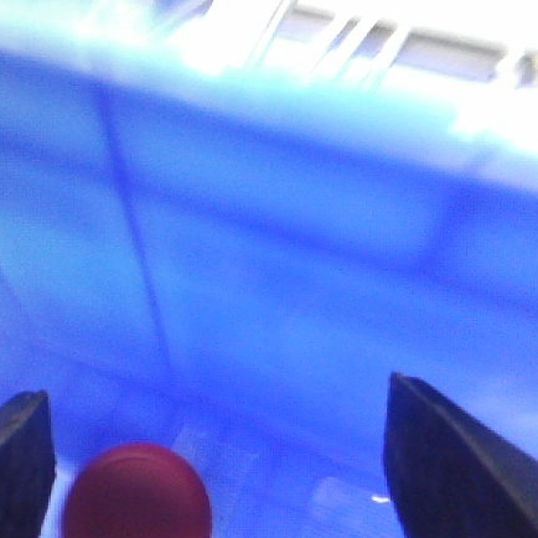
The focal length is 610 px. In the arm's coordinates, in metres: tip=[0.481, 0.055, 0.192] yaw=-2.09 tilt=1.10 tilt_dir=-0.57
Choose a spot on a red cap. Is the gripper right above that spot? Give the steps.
Red cap: at (136, 507)
Spot straight below the gripper: (205, 530)
Error right in the picture: about -0.017 m
Error up in the picture: about 0.006 m
Picture right, in the arm's axes = (cos(yaw), sin(yaw)) = (cos(-2.09), sin(-2.09)) = (-0.496, -0.868)
Picture up, in the arm's axes = (-sin(yaw), cos(yaw)) = (0.868, -0.496)
Move = error right * picture right + error up * picture up = -0.017 * (-0.496, -0.868) + 0.006 * (0.868, -0.496) = (0.014, 0.012) m
New position = tip + move = (0.481, 0.055) + (0.014, 0.012) = (0.495, 0.067) m
Length of the move = sqrt(0.014^2 + 0.012^2) = 0.018 m
Lined up (within 0.02 m)? 0.018 < 0.02, so yes
